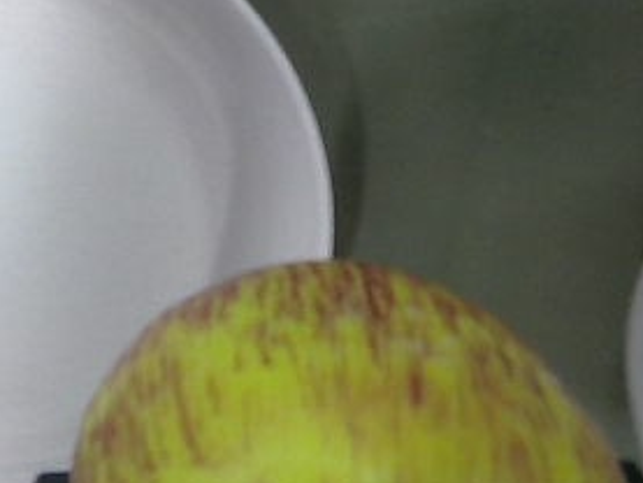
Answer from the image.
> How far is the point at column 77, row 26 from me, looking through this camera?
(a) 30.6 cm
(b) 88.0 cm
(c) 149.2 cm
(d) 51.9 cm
(a)
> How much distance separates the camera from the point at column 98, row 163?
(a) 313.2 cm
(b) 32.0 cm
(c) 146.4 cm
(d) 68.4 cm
(b)
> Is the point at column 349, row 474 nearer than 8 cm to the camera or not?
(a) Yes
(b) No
(b)
